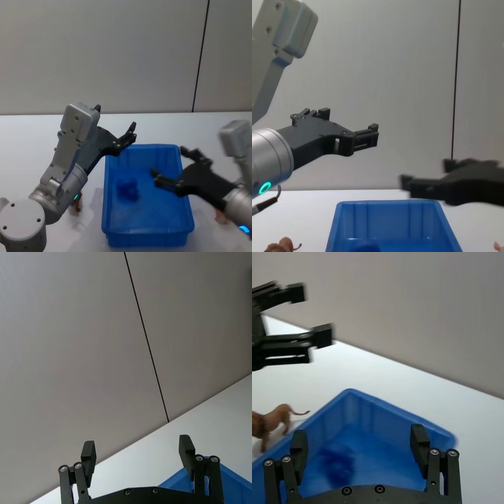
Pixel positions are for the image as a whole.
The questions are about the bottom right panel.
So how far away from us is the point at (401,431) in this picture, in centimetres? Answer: 37.2 centimetres
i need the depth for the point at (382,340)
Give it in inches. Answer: 24.7 inches
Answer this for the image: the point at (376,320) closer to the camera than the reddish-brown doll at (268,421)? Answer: no
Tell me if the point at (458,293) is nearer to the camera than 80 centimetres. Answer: yes
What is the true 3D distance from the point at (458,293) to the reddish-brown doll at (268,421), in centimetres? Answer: 40.8 centimetres
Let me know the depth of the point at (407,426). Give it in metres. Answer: 0.361 metres
